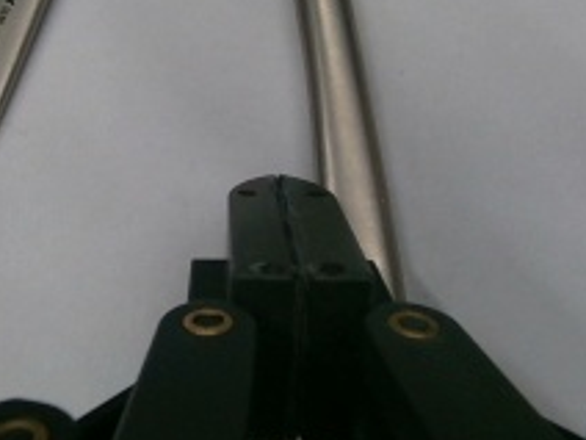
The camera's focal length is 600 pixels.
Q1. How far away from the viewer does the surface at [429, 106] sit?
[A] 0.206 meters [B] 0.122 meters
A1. [B]

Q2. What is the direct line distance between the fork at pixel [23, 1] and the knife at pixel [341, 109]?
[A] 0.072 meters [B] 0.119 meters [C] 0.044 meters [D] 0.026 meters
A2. [A]

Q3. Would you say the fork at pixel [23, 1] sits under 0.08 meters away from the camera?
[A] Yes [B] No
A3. [B]

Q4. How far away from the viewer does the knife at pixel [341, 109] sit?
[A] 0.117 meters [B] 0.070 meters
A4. [A]

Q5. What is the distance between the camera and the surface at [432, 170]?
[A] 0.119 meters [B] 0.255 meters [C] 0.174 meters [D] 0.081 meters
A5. [A]

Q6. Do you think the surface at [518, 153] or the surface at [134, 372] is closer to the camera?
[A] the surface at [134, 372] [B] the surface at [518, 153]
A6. [A]

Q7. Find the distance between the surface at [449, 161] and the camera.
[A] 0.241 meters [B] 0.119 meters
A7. [B]

